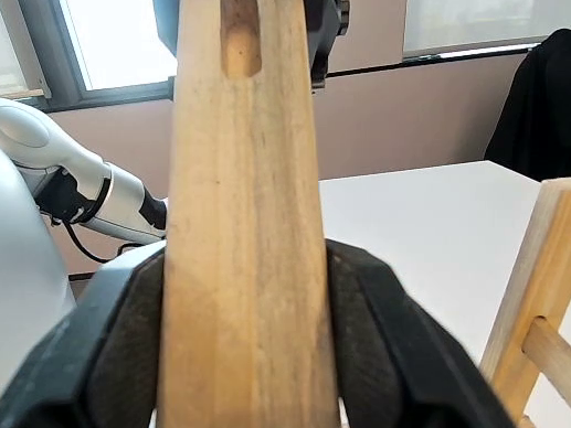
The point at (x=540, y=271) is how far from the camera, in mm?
234mm

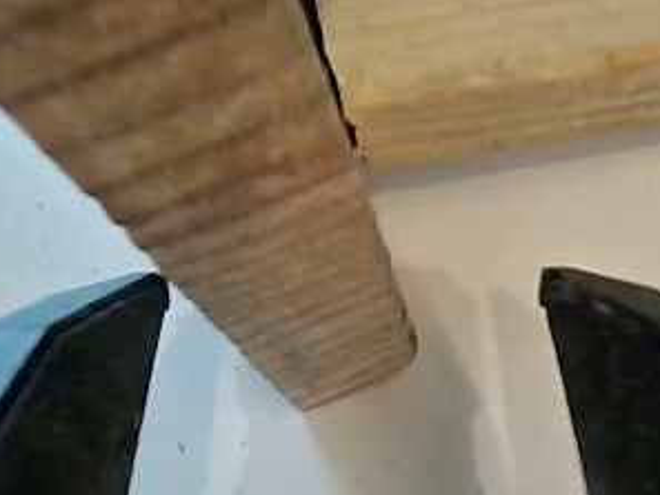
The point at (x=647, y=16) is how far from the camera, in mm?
114mm

